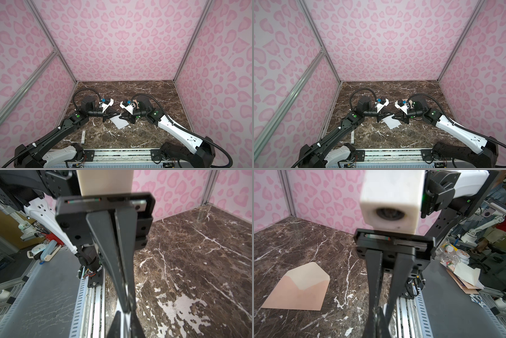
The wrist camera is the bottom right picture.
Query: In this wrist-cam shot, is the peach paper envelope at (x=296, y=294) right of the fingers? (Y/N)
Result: N
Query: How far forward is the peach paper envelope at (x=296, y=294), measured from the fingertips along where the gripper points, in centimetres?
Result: 19.3 centimetres
